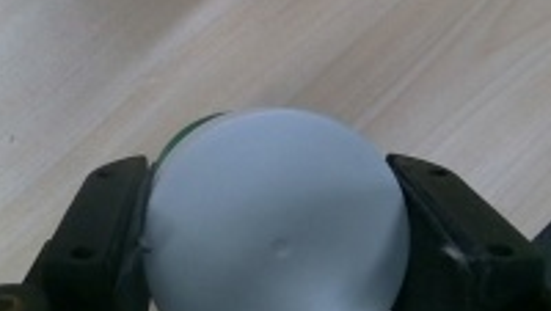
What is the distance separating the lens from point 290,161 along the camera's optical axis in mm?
80

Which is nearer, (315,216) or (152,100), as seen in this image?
(315,216)

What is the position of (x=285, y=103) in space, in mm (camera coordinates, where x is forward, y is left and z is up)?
(214, -3, 18)

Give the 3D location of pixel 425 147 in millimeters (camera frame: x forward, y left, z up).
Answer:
(233, -56, 3)

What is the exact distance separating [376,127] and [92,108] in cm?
10.2

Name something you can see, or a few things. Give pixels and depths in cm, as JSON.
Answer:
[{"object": "small grey-capped jar", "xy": [276, 240], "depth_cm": 7.8}]

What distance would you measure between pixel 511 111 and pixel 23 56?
18.1cm

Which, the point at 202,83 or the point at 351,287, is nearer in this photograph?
the point at 351,287

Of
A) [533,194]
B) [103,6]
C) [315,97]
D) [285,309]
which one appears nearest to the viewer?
[285,309]

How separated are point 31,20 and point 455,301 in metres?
0.162

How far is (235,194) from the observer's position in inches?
3.09

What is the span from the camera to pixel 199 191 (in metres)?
0.079

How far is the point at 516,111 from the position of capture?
0.796 feet

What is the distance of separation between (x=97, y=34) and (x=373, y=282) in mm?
144

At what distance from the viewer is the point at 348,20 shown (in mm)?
219

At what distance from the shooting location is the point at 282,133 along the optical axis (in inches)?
3.19

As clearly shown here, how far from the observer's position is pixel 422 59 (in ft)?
0.751

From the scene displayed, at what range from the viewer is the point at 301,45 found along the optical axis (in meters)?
0.214
